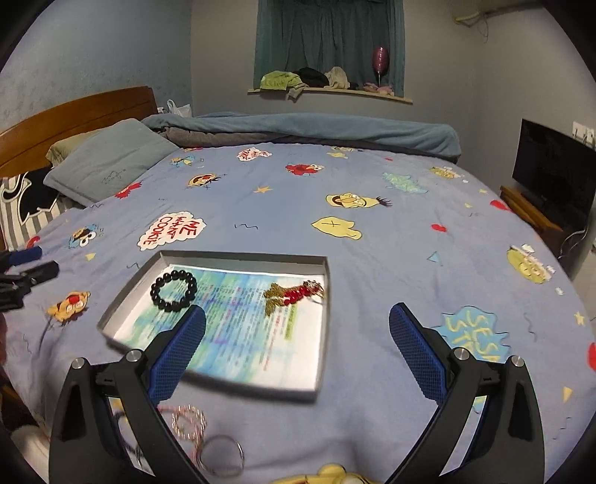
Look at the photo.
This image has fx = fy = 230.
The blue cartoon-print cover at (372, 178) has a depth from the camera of 66.8 centimeters.
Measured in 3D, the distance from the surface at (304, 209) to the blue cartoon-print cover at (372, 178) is 29.9 centimeters.
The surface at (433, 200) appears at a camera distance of 54.2 centimeters.
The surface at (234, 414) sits 17.0 centimeters from the camera.
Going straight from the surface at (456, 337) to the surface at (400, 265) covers 15.4 centimeters.
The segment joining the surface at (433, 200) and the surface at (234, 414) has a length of 64.4 centimeters.
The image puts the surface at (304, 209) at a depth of 51.1 centimeters.
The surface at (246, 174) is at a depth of 73.0 centimeters.
